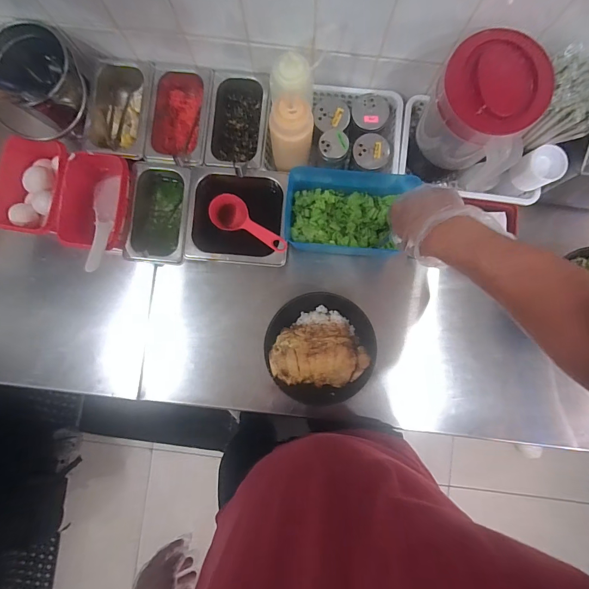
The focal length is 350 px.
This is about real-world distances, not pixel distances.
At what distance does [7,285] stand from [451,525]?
34.16 inches

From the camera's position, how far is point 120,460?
1421mm

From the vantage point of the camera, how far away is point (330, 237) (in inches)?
24.51

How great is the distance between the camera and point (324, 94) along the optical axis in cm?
62.4

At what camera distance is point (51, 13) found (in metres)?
0.538

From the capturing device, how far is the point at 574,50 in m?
0.442

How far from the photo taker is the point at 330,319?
598 mm

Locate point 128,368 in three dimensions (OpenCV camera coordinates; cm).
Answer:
(-31.5, 14.1, 66.9)

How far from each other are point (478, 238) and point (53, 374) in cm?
73.0

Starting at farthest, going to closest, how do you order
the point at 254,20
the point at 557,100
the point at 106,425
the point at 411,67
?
the point at 106,425 > the point at 411,67 > the point at 254,20 > the point at 557,100

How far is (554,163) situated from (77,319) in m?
0.849

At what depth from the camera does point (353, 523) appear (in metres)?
0.288

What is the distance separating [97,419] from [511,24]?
1616mm

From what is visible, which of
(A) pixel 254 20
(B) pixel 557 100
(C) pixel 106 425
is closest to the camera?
(B) pixel 557 100

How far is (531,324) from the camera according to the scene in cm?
33.8

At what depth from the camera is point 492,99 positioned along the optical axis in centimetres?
44.7

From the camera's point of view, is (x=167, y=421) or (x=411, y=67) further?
(x=167, y=421)

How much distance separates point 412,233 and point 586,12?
13.46 inches

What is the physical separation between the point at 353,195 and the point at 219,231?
24.9 centimetres

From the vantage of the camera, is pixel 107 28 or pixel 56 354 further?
pixel 56 354

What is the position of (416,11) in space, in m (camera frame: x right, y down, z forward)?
(0.161, -0.372, 0.458)

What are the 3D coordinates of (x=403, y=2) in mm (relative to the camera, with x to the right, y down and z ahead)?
(139, -374, 448)
